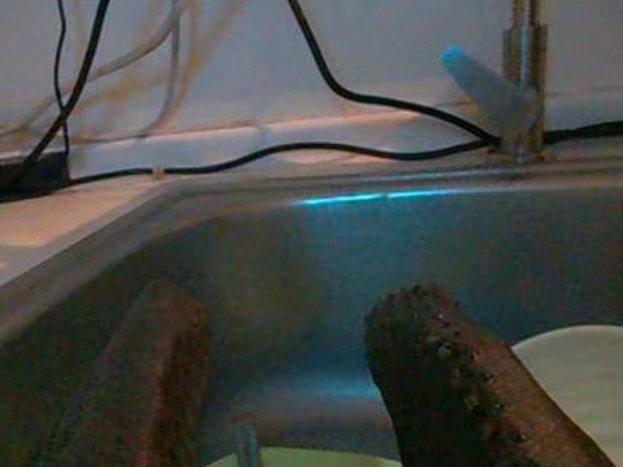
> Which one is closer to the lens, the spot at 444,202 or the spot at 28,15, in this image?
the spot at 444,202
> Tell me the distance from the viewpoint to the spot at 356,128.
Roughly 52.7 cm.
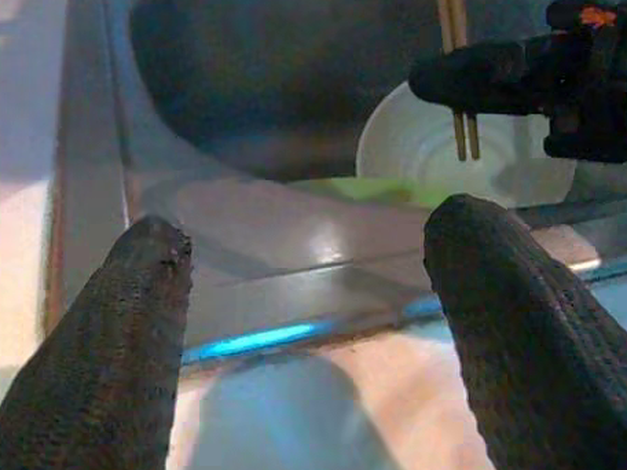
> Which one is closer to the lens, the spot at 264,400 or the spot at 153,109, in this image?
the spot at 264,400
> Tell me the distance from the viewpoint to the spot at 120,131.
Roughly 21.0 cm.
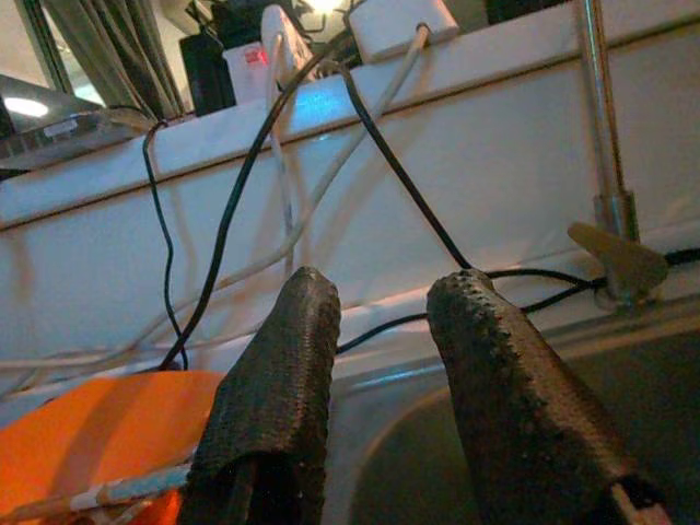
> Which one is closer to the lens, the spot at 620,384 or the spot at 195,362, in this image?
the spot at 620,384
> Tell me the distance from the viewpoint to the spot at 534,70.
Roughly 35.3 cm.
